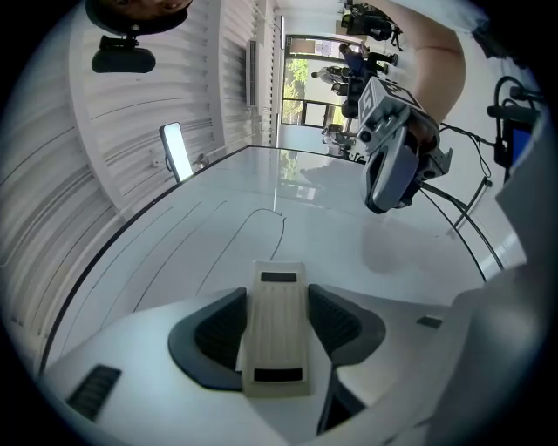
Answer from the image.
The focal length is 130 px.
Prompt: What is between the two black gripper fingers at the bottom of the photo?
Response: A beige block with black ends

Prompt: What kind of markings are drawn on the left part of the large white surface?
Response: Lines

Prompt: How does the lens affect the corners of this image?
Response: The corners are black because the fisheye lens gives a rounded view.

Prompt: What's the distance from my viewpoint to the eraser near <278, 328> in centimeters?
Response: Approx. 8.6 centimetres.

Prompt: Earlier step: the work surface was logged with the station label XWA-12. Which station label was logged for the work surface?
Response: XWA-12

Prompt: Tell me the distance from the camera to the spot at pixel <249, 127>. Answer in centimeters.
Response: Approx. 293.8 centimetres.

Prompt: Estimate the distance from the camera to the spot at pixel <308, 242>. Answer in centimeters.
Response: Approx. 20.6 centimetres.

